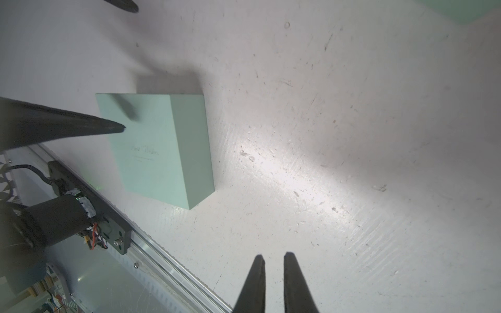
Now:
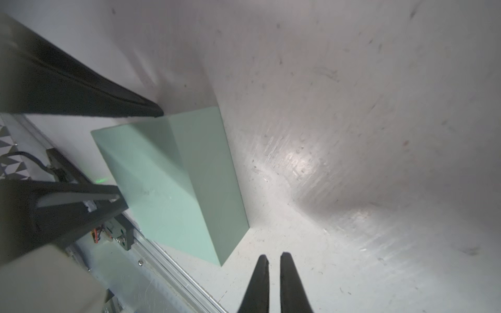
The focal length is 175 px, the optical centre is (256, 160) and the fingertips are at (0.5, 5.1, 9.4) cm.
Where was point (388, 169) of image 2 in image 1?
[327, 139]
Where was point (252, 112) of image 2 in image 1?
[239, 110]
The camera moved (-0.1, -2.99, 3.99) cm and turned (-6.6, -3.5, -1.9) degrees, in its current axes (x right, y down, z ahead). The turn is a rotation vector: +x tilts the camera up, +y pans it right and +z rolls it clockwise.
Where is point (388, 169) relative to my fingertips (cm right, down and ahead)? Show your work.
Same point in image 1: (327, 139)
Lens distortion: small
With the camera's turn undone = (327, 139) rotated by (6.6, 3.5, 1.9) degrees = (342, 120)
Shift in y = 120 - 169 = -49 px
Pixels from centre = 120 - 160 = -40 px
Depth = (focal length × move down - pixels from centre × move ahead) / shift = (175 × (-2.99) - (-40) × 3.99) / (-49) = (-523.25 - (-159.6)) / (-49) = -363.65 / (-49) = 7.4 cm
Right of the camera = (x - centre x) × depth / focal length = (388 - 256) × 7.4 / 175 = 5.6 cm
Down from the camera = (y - centre y) × depth / focal length = (169 - 160) × 7.4 / 175 = 0.4 cm
Offset = (right, down, depth) - fingertips = (5.6, 0.4, 7.4) - (0.5, 5.1, 9.4) = (5.1, -4.7, -2.0) cm
Between the fingers? no
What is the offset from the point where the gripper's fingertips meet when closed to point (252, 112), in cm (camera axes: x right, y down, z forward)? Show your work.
Same point in image 1: (239, 110)
Lens distortion: small
With the camera's turn undone = (239, 110) rotated by (6.6, 3.5, 1.9) degrees = (251, 87)
Shift in y = 87 - 112 = -25 px
Pixels from centre = 87 - 160 = -73 px
Depth = (focal length × move down - pixels from centre × move ahead) / shift = (175 × (-2.99) - (-73) × 3.99) / (-25) = (-523.25 - (-291.27)) / (-25) = -231.98 / (-25) = 9.3 cm
Right of the camera = (x - centre x) × depth / focal length = (252 - 256) × 9.3 / 175 = -0.2 cm
Down from the camera = (y - centre y) × depth / focal length = (112 - 160) × 9.3 / 175 = -2.6 cm
Offset = (right, down, depth) - fingertips = (-0.2, -2.6, 9.3) - (0.5, 5.1, 9.4) = (-0.7, -7.7, -0.1) cm
Between the fingers? no
